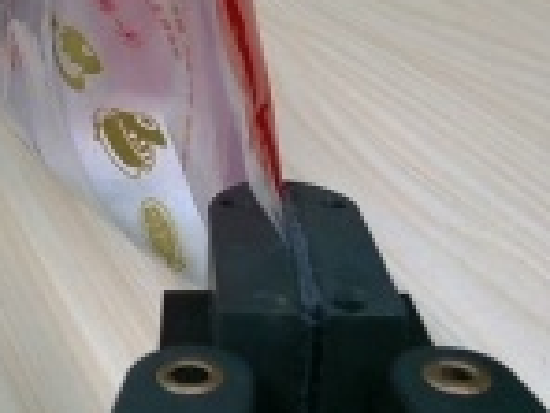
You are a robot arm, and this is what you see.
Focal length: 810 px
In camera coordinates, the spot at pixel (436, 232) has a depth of 0.344m.
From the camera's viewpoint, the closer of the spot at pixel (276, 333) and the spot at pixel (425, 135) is the spot at pixel (276, 333).
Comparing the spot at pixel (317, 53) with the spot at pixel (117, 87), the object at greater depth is the spot at pixel (317, 53).
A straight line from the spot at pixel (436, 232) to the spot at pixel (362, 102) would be 0.092m long.
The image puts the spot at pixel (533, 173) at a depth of 0.363m.
